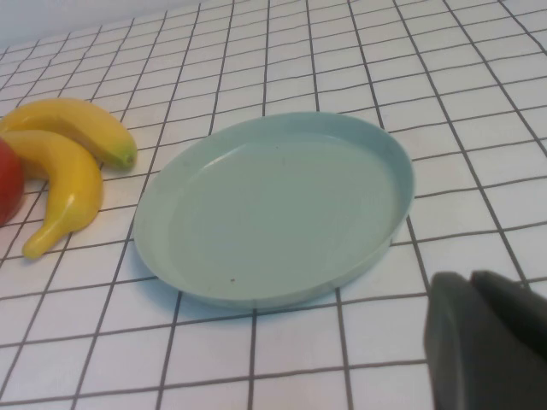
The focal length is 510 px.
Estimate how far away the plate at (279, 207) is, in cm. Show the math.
Actual span ≈ 17.9 cm
Edges: (137, 245), (413, 176)
Apparent span = √((413 - 137)² + (245 - 176)²) = 284 px
Distance = focal length · actual span / apparent span = 510 · 17.9 / 284 = 32.1 cm
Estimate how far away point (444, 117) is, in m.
0.388
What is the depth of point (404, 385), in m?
0.235
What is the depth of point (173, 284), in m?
0.297
